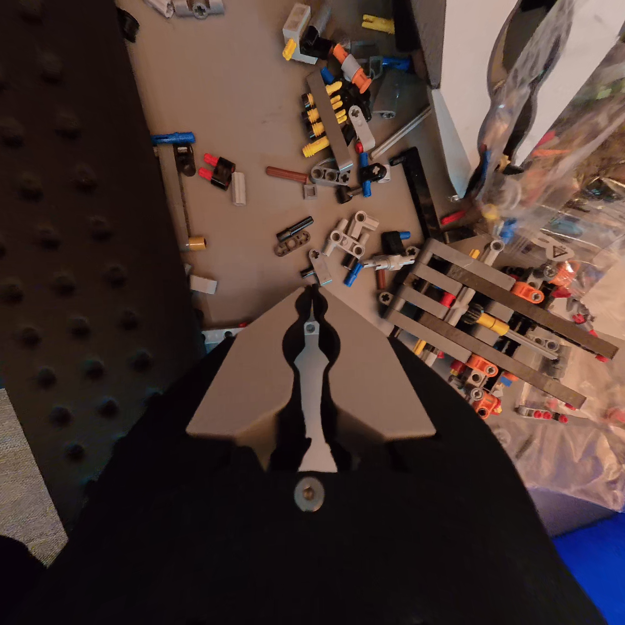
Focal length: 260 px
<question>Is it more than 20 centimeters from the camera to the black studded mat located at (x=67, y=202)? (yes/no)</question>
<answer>no</answer>
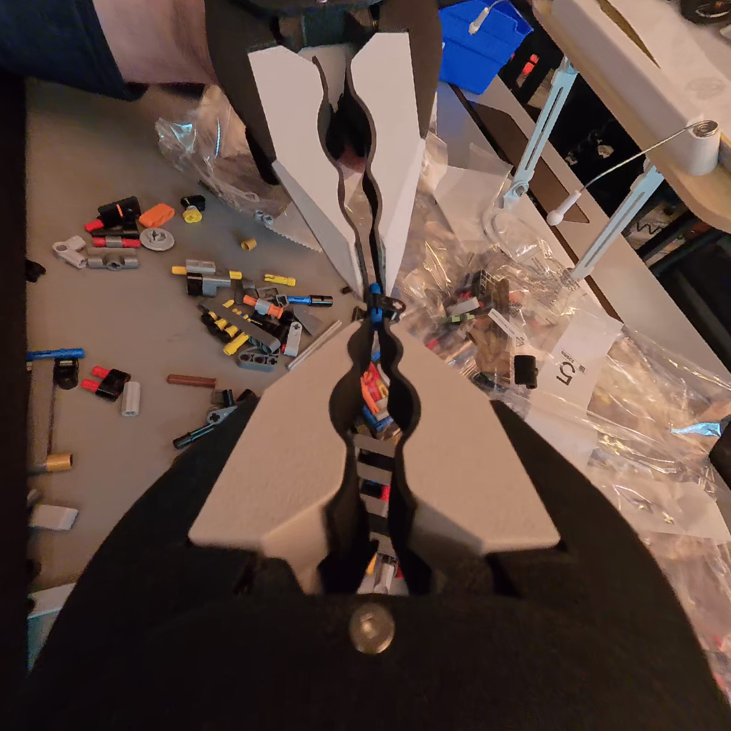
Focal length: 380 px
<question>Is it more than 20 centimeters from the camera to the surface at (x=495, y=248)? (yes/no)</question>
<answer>yes</answer>
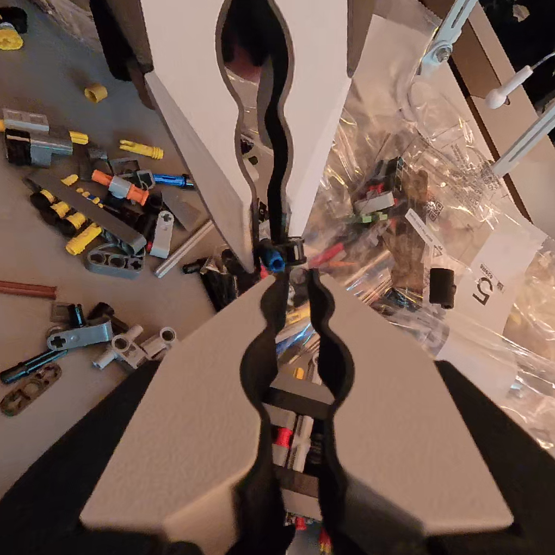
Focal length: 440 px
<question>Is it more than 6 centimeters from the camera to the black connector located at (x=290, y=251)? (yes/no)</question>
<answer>yes</answer>
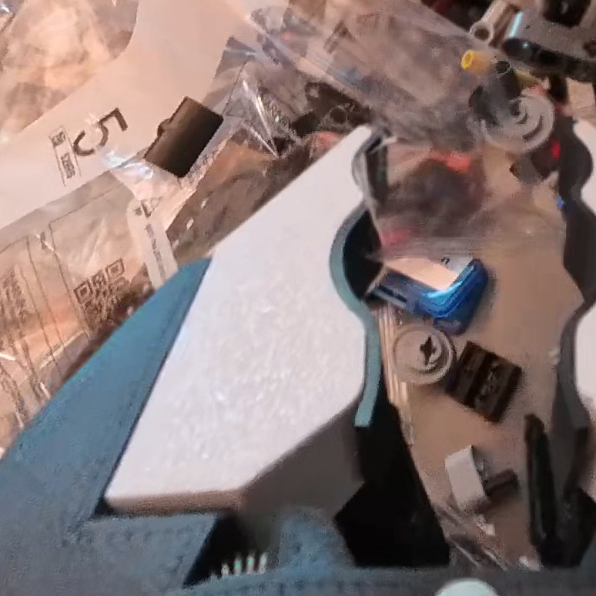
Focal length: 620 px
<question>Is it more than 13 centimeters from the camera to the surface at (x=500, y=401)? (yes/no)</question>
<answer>yes</answer>
